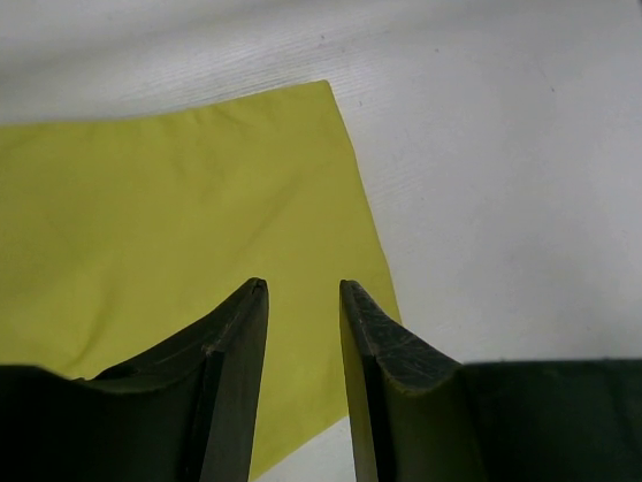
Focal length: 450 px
Find the real distance, not the image one, between the spot at (600, 160) and the spot at (17, 173). [inches] Format: JSON
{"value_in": 19.2}
Determine the additional camera distance of the spot at (17, 173) over the spot at (81, 468). [inches] Format: JSON
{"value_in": 9.1}
Camera distance of the spot at (429, 147) in inches? Format: JSON
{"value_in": 15.0}
nearer the camera? the spot at (503, 58) or the spot at (108, 140)
Format: JSON
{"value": "spot at (108, 140)"}
Along the viewing direction, how far away is the spot at (600, 160) in inches? Format: JSON
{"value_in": 17.2}
If I'm looking through this camera, how far away is the spot at (452, 232) in inches? Format: JSON
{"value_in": 15.2}
Kindly provide the distance between the spot at (81, 468) and the spot at (452, 232). [inches] Format: JSON
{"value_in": 14.6}
